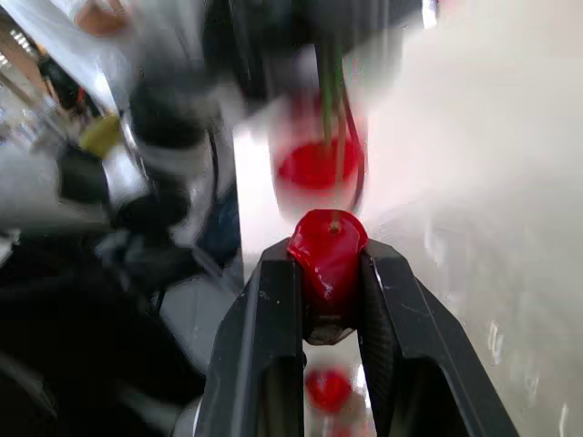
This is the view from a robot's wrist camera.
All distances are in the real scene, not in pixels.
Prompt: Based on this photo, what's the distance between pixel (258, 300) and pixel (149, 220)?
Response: 26.8 cm.

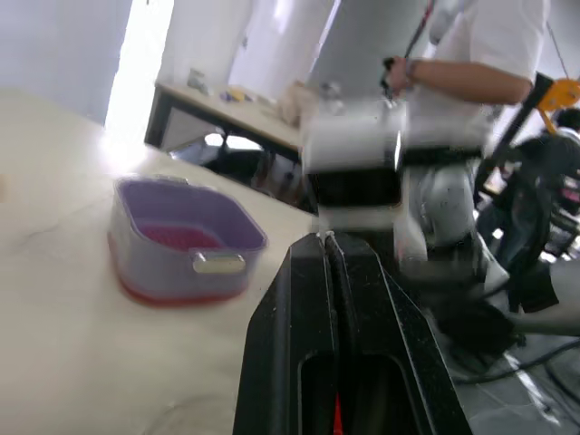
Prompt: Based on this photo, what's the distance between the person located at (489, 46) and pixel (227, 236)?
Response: 83.7 cm.

